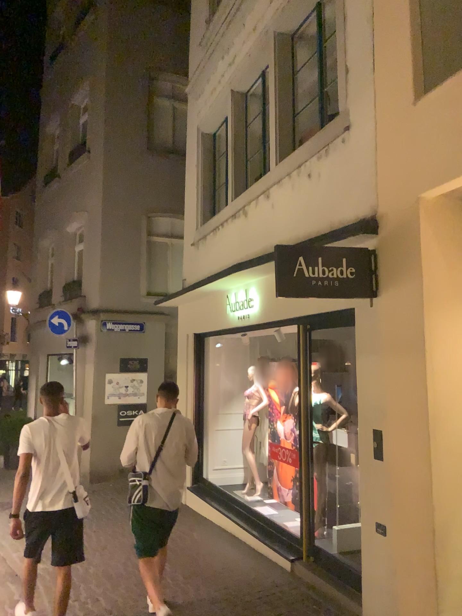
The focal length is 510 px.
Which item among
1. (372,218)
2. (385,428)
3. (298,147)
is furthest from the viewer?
(298,147)

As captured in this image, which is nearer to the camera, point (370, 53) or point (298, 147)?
point (370, 53)

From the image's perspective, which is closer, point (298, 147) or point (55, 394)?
point (55, 394)

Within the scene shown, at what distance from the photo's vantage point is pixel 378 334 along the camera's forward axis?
3.65 meters

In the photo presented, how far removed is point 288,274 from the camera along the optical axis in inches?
147

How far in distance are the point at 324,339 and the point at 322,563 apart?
203 centimetres

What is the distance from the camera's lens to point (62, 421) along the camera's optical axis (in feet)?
12.2

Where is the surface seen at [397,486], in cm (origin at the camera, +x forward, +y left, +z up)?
(336, -109, -121)

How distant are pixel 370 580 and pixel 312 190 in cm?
310

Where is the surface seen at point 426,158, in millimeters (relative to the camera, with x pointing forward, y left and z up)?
(3223, -1230, 895)

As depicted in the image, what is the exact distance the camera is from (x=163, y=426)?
3.89m

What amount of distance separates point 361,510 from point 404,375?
1066 mm

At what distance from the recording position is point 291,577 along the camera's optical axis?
4.51 metres

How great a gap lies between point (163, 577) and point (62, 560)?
114 centimetres

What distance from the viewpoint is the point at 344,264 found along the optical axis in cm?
365

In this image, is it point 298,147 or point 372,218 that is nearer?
point 372,218

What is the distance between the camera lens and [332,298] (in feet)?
12.1

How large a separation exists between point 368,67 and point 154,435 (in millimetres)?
3254

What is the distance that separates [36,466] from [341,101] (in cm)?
365

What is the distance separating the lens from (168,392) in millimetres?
4020

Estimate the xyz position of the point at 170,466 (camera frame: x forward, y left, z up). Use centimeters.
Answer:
(383, 44, -124)

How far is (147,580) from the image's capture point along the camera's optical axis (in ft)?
11.8

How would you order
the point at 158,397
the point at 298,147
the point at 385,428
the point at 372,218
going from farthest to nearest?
the point at 298,147, the point at 158,397, the point at 372,218, the point at 385,428
